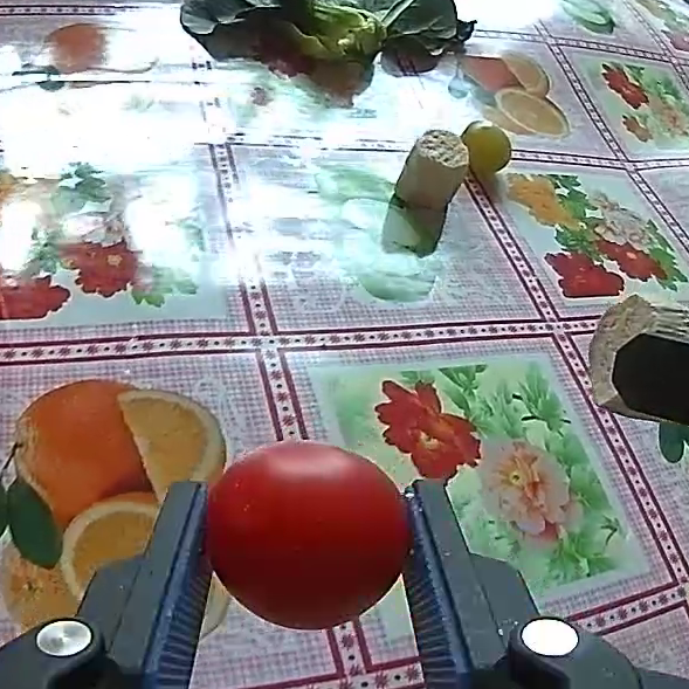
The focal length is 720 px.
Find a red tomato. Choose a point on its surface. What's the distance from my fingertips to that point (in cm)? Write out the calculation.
Where the fingertips would meet: at (301, 502), depth ≈ 13.1 cm
Red tomato: at (303, 526), depth ≈ 10.3 cm
Forward = object depth − fingertip depth = 10.3 − 13.1 = -2.8 cm
Right of the fingertips ≈ 0.0 cm
Down from the fingertips ≈ -0.4 cm
Total distance = √(forward² + right² + down²) = √((-2.8)² + 0.0² + (-0.4)²) = 2.8 cm
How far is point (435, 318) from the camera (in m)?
0.28
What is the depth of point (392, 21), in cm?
42.4
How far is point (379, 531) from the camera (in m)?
0.11
